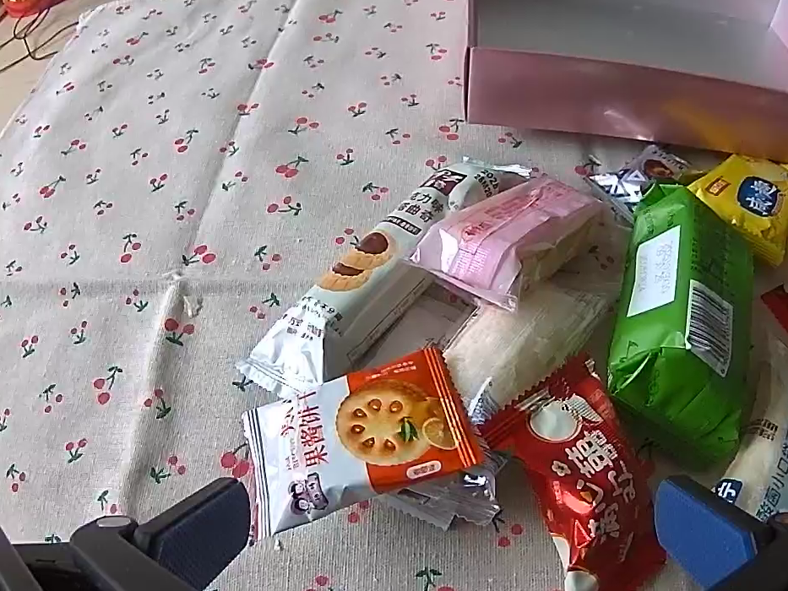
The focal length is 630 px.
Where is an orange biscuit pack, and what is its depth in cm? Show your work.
Position in the image: (394, 426)
Opposite edges: (254, 472), (461, 403)
Size in the image = sqrt((461 - 254)**2 + (472 - 403)**2) = 218 px
Real size ~ 7.0 cm
Depth = focal length * real size / size in the image = 630 * 7.0 / 218 = 20.2 cm
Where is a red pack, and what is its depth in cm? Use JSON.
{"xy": [590, 484], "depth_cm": 18.2}
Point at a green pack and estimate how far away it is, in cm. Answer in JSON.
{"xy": [684, 312], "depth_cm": 20.5}
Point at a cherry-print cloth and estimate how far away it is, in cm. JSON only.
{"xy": [196, 156], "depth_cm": 31.3}
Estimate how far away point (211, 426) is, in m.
0.230
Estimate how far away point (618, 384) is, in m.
0.208
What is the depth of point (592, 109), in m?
0.289
